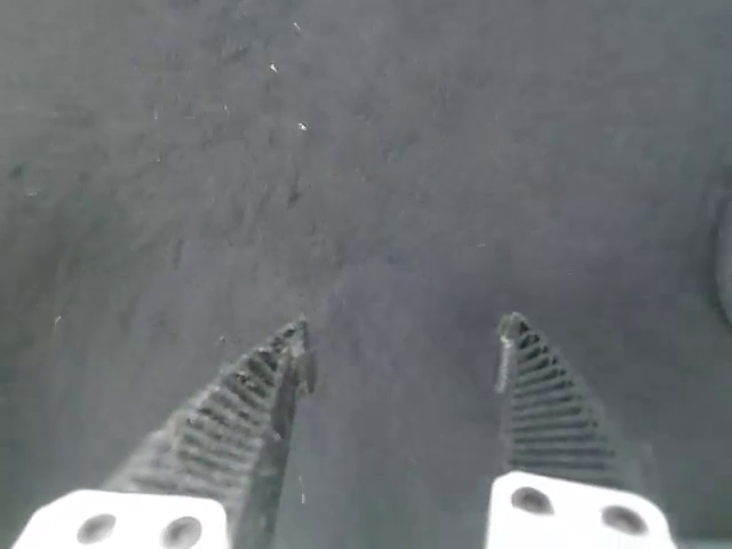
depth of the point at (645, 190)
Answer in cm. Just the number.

19.8

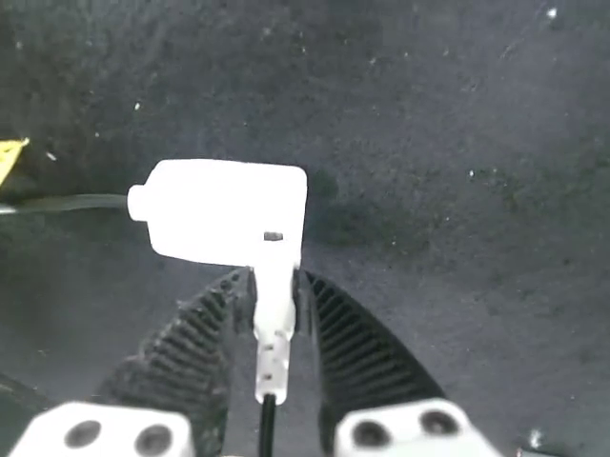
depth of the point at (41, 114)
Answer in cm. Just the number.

13.3

